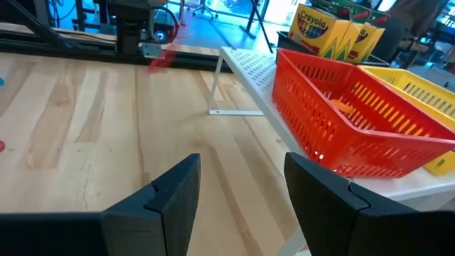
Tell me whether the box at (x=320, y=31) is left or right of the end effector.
right

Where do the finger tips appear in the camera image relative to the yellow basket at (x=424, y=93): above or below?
Below

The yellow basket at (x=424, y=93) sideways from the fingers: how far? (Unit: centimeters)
right: 25.8

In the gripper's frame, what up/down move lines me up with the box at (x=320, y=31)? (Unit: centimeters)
up: 6.7

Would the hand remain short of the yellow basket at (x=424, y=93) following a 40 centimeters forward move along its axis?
No

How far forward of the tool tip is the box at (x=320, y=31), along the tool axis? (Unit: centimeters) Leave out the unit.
22.7

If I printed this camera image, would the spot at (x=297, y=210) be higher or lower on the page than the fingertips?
Lower

